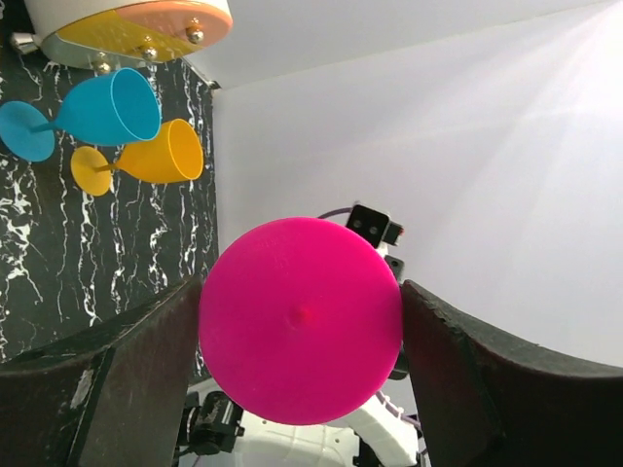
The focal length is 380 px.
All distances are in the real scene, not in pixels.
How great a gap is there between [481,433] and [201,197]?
0.85m

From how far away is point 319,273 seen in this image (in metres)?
0.13

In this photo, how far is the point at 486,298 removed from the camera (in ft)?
2.53

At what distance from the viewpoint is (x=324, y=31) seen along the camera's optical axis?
2.840 feet

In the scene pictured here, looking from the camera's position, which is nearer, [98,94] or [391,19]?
[98,94]

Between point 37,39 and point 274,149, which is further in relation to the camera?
point 274,149

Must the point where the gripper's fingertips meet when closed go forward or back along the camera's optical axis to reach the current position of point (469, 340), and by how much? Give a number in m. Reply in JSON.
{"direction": "back", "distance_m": 0.065}

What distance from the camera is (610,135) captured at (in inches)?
29.42

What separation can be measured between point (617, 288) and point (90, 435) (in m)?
0.89

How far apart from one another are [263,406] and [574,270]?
800 millimetres

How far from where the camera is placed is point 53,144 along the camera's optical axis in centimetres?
50.5

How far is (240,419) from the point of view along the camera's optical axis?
59.1cm

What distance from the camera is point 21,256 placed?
17.54 inches

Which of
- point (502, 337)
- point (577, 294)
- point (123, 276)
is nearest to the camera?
point (502, 337)

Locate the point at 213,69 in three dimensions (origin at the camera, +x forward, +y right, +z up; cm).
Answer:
(96.8, -23.1, 42.5)

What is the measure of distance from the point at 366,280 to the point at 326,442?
21.71 inches

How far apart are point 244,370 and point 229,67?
3.189 ft

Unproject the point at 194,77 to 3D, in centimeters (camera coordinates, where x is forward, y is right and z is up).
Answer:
(91.2, -26.5, 38.2)

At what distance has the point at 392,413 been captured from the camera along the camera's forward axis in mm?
530

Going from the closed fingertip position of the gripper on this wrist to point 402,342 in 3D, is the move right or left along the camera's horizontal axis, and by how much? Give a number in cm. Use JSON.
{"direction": "right", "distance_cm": 3.7}

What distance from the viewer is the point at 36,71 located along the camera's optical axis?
19.61 inches

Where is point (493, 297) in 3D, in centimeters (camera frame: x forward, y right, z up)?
(76.9, 38.2, -12.4)

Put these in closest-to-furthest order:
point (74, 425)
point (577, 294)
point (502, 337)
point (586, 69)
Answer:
point (74, 425)
point (502, 337)
point (577, 294)
point (586, 69)

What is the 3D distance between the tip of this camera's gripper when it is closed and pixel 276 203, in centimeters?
80.6

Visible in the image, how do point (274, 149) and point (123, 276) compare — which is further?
point (274, 149)

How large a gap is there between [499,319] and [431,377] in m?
0.76

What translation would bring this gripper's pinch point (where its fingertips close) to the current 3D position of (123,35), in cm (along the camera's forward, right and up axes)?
(30.9, -21.8, 26.3)
